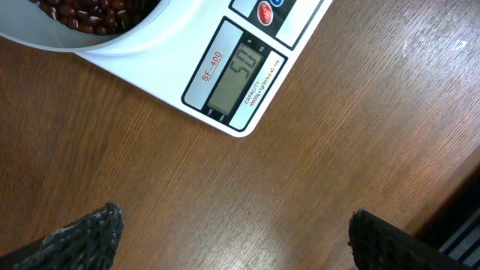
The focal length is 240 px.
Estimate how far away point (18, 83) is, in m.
0.193
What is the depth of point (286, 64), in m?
0.184
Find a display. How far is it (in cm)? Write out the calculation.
Pixel: (247, 58)
Opposite edges: (216, 109), (252, 49)
Span in the image = √((252 − 216)² + (109 − 49)²) = 70 px
Physical span ≈ 5.2 cm
Depth = focal length × physical span / span in the image = 240 × 5.2 / 70 = 17.8 cm
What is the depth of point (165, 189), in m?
0.225
